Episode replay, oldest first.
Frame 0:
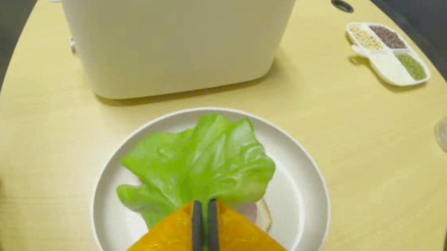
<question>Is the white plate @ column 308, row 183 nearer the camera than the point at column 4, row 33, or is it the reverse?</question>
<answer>the white plate @ column 308, row 183</answer>
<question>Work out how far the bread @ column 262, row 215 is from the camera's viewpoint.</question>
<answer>213mm</answer>
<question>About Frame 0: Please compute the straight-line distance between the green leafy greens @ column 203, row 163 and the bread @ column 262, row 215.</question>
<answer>95mm</answer>
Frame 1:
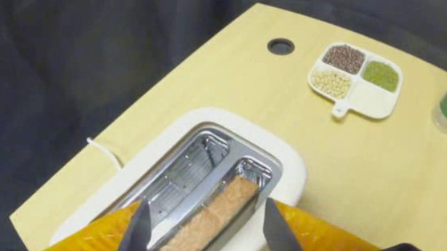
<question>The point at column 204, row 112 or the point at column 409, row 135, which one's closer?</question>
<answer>the point at column 204, row 112</answer>
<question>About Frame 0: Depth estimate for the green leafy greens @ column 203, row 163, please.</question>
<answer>159mm</answer>
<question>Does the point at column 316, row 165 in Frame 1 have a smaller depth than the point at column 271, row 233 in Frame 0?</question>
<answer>no</answer>
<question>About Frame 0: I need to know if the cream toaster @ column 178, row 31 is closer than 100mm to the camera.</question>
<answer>no</answer>
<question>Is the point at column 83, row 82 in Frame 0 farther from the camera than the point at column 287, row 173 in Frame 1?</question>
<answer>yes</answer>
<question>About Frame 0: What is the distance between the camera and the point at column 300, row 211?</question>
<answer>225mm</answer>
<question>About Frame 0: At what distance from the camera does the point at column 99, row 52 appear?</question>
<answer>199mm</answer>
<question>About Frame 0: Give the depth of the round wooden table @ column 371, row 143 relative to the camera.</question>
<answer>293mm</answer>
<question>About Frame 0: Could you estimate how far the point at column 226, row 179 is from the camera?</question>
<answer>151mm</answer>
